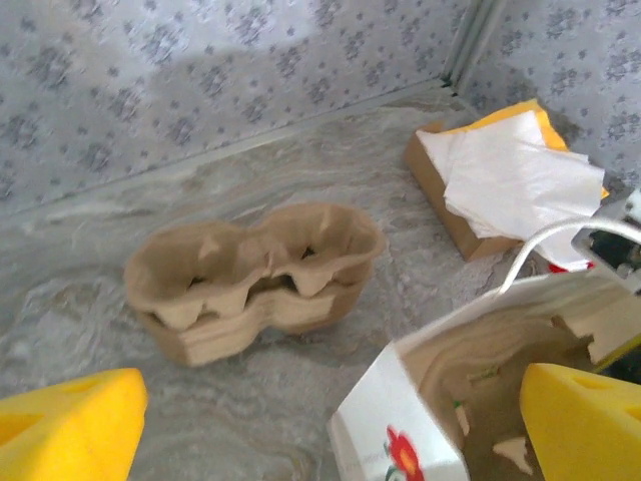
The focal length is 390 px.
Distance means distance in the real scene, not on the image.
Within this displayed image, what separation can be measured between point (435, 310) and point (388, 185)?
0.203 m

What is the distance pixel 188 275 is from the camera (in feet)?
1.147

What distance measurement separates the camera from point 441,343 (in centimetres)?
22.5

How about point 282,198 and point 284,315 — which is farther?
point 282,198

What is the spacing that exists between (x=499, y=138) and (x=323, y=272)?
439mm

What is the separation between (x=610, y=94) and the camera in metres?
0.585

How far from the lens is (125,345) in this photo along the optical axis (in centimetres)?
42.6

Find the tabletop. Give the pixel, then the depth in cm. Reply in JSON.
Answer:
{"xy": [351, 140], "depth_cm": 63.8}

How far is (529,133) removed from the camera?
600 mm

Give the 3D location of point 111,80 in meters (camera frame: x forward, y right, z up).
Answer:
(0.453, -0.249, 0.187)

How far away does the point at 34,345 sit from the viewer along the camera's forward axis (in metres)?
0.415

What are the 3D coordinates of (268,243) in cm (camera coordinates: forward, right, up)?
(33.8, -4.8, -0.2)

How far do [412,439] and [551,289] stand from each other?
0.381 ft

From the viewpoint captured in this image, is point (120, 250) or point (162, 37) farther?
point (120, 250)

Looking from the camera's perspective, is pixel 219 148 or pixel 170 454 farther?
pixel 219 148

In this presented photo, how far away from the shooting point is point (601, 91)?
1.949 ft

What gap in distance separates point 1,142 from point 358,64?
0.502 m

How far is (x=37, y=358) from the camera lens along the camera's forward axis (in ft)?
1.340
